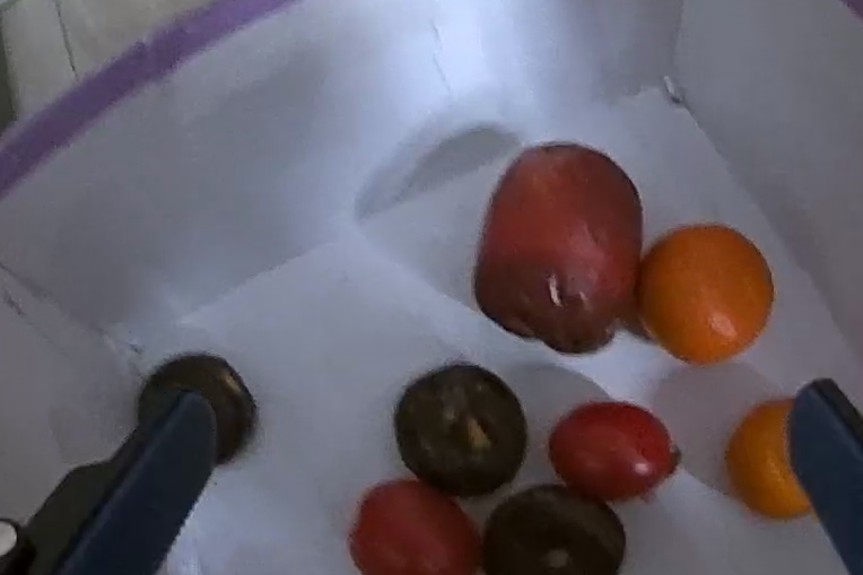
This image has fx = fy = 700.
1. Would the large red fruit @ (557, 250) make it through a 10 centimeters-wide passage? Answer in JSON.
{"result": true}
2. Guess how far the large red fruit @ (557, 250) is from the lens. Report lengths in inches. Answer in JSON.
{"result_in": 8.4}
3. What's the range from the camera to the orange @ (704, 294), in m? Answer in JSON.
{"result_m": 0.213}
